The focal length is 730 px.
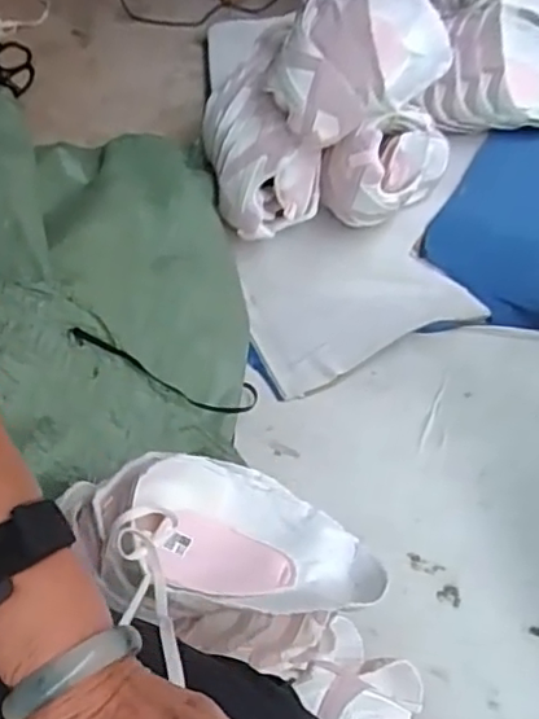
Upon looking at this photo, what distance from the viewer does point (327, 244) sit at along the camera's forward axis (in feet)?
3.802

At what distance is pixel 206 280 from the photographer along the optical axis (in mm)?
969

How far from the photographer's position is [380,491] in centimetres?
91.4

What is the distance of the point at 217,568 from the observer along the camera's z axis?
23.43 inches

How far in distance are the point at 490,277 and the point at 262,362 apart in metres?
0.347

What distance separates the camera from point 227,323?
946 millimetres

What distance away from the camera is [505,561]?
0.868 metres

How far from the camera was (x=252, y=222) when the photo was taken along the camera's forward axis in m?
1.080

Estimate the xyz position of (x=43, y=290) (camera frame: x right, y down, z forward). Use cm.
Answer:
(-23.3, -6.6, 73.9)

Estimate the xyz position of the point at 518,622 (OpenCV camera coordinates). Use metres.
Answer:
(0.266, 0.294, 0.822)

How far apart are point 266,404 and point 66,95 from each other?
76.6 centimetres

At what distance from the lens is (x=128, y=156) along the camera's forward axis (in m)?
1.038

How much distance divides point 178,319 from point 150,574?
45.7 centimetres

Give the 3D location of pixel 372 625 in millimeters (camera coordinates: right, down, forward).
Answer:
(111, 297, 797)

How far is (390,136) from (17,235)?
0.554 m

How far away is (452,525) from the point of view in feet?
2.944
